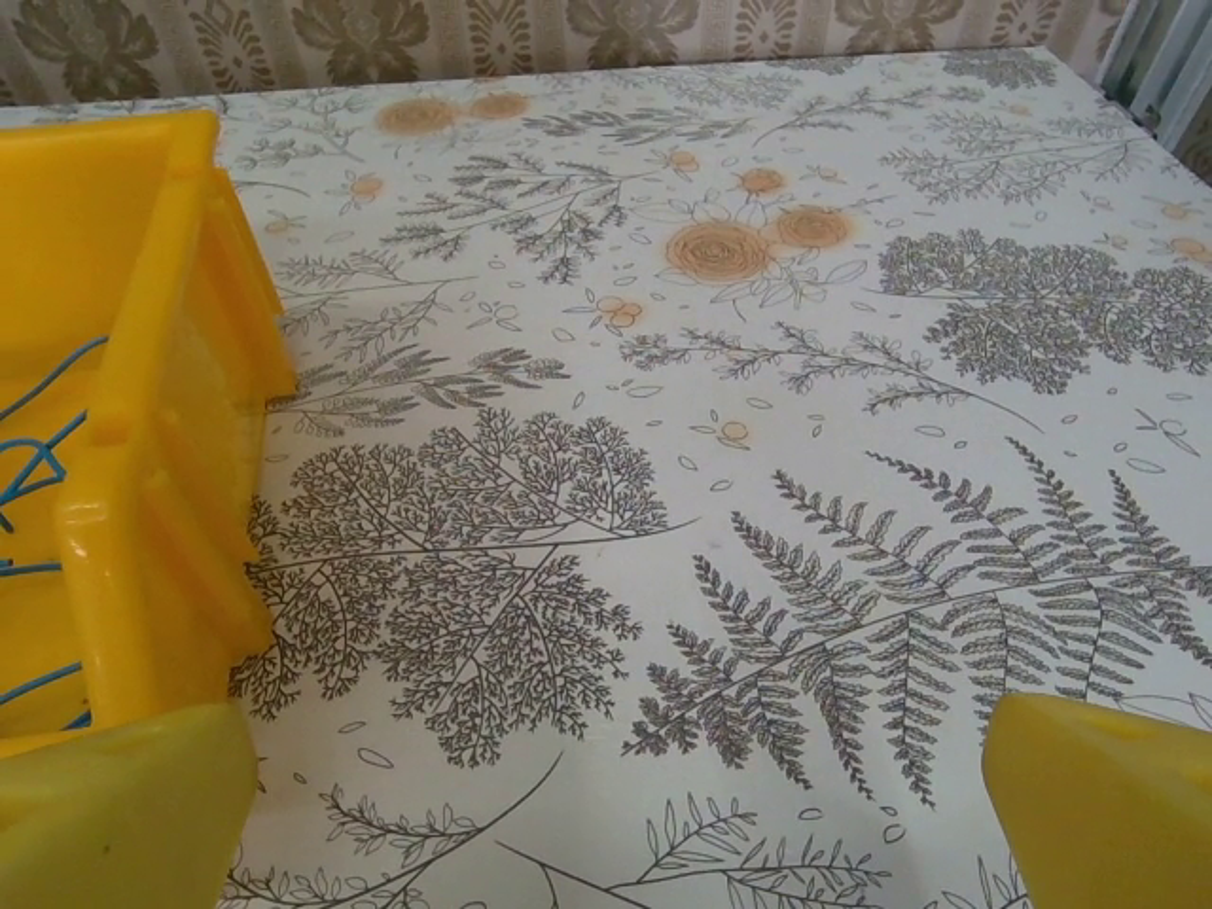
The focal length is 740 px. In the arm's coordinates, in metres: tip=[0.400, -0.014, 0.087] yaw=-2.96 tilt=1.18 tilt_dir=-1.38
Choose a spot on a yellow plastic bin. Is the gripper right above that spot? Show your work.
Yellow plastic bin: pixel (144, 358)
Going straight down, the gripper lands at: (628, 877)
Offset right in the image ≈ -0.086 m
Offset up in the image ≈ 0.069 m
Image right, in the arm's axes = (cos(yaw), sin(yaw)) = (cos(-2.96), sin(-2.96)) = (-0.984, -0.181)
Image up, in the arm's axes = (-sin(yaw), cos(yaw)) = (0.181, -0.984)
Move = offset right × image right + offset up × image up = -0.086 × (-0.984, -0.181) + 0.069 × (0.181, -0.984) = (0.097, -0.052) m
Goal = tip + move = (0.400, -0.014) + (0.097, -0.052) = (0.497, -0.066) m
Length of the move = √(0.097² + (-0.052)²) = 0.110 m
Lined up (within 0.02 m)? 0.110 ≥ 0.02, so no
